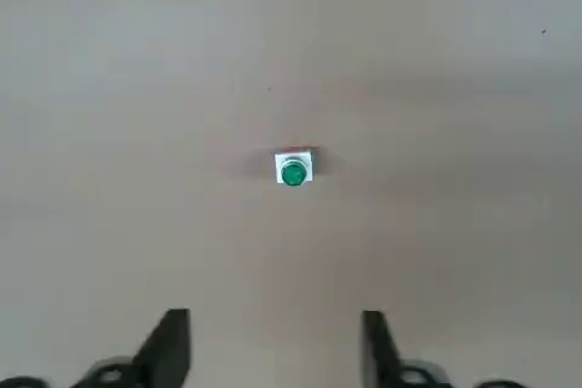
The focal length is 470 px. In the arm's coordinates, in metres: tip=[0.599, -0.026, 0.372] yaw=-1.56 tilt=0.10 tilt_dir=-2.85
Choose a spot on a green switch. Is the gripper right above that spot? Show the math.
Green switch: pixel (292, 171)
Spot straight below the gripper: (290, 159)
Offset right in the picture ≈ 0.002 m
Offset up in the picture ≈ -0.011 m
Picture right, in the arm's axes = (cos(yaw), sin(yaw)) = (cos(-1.56), sin(-1.56)) = (0.011, -1.000)
Picture up, in the arm's axes = (-sin(yaw), cos(yaw)) = (1.000, 0.011)
Move = offset right * picture right + offset up * picture up = 0.002 * (0.011, -1.000) + (-0.011) * (1.000, 0.011) = (-0.011, -0.002) m
Target = tip + move = (0.599, -0.026) + (-0.011, -0.002) = (0.588, -0.028) m
Distance to move = sqrt((-0.011)^2 + (-0.002)^2) = 0.011 m
Lined up (within 0.02 m)? 0.011 < 0.02, so yes
